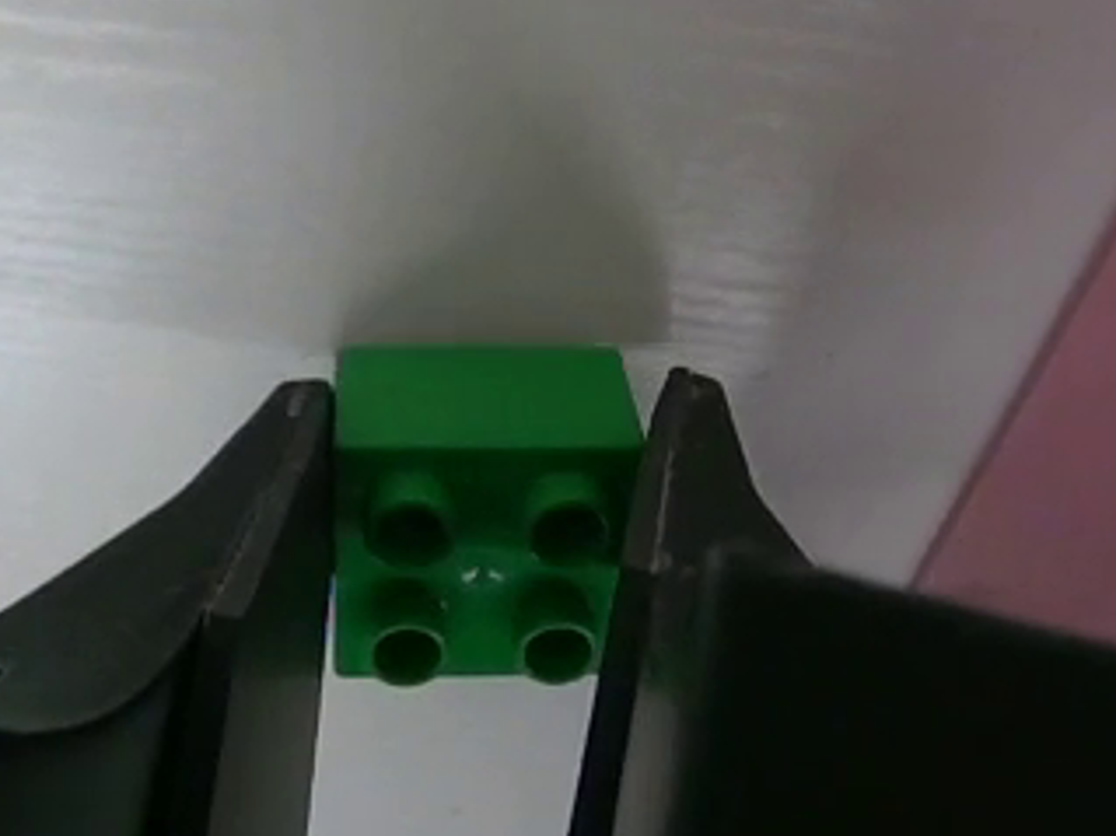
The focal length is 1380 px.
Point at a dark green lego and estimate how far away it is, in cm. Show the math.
Location: (491, 459)
Edge pixels: (486, 674), (490, 349)
Span in the image = sqrt((490 - 486)^2 + (674 - 349)^2) = 325 px
Physical span: about 3.5 cm
Distance from the camera = focal length * physical span / span in the image = 1380 * 3.5 / 325 = 14.9 cm
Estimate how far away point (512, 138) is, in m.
0.15
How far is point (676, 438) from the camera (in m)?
0.13
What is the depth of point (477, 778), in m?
0.19
